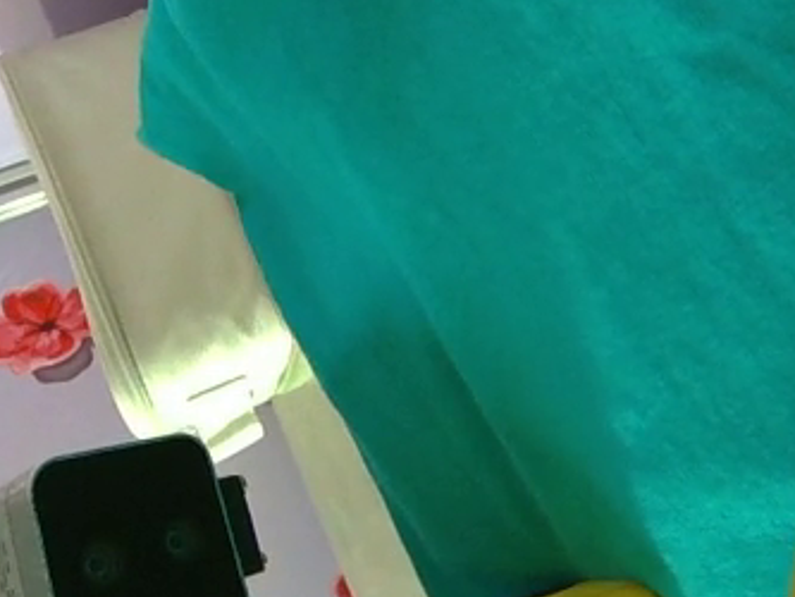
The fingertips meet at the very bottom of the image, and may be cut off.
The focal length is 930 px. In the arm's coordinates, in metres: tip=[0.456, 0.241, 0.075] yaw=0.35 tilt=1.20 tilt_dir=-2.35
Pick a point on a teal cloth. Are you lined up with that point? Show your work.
Teal cloth: at (636, 53)
Spot straight below the gripper: (702, 425)
Error right in the image ≈ -0.021 m
Error up in the image ≈ 0.038 m
Image right, in the arm's axes = (cos(yaw), sin(yaw)) = (cos(0.35), sin(0.35)) = (0.939, 0.343)
Image up, in the arm's axes = (-sin(yaw), cos(yaw)) = (-0.343, 0.939)
Move = error right × image right + error up × image up = -0.021 × (0.939, 0.343) + 0.038 × (-0.343, 0.939) = (-0.033, 0.028) m
New position = tip + move = (0.456, 0.241) + (-0.033, 0.028) = (0.423, 0.269) m
Length of the move = √((-0.033)² + 0.028²) = 0.043 m
Lined up (within 0.02 m)? 0.043 ≥ 0.02, so no
